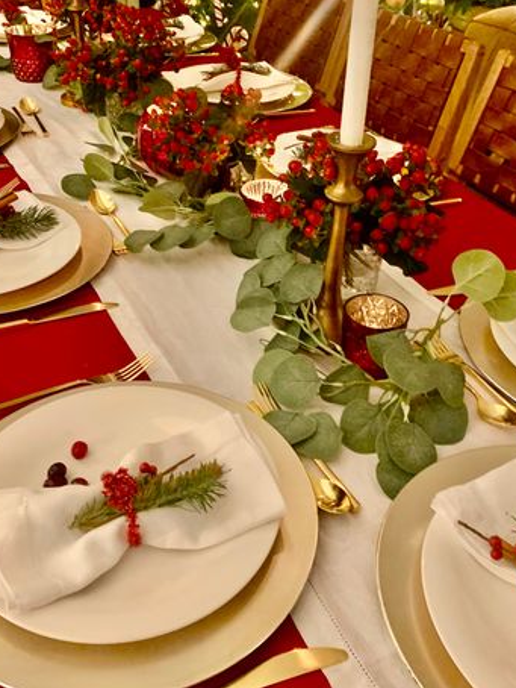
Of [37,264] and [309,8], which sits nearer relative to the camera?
[37,264]

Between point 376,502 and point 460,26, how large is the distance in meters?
3.87

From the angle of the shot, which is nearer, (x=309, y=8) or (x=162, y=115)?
(x=162, y=115)

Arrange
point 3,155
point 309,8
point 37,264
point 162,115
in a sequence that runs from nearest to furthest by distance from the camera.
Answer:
point 37,264 < point 162,115 < point 3,155 < point 309,8

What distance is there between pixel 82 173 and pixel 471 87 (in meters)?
0.79

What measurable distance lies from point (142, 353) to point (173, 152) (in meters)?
0.37

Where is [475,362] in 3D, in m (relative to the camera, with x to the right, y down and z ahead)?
(0.23, 0.02, 0.75)

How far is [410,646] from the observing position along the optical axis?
49 centimetres

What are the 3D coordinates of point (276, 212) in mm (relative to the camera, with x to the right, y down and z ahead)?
(20, -143, 773)

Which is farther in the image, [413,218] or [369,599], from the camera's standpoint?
[413,218]

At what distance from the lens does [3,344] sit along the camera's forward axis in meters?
0.77

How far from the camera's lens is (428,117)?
1448 millimetres

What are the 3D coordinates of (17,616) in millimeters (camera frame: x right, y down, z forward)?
(-156, 175, 462)

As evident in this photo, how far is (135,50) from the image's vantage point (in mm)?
1197

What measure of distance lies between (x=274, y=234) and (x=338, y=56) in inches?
42.0

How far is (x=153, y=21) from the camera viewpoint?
3.86 feet

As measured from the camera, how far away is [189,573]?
507 mm

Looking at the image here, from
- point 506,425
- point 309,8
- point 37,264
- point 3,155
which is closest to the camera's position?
point 506,425

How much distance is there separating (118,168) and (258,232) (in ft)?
0.95

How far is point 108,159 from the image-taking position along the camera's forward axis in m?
1.12

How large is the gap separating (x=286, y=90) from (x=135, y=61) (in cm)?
35

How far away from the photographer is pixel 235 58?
1230 millimetres

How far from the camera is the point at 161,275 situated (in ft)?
2.98
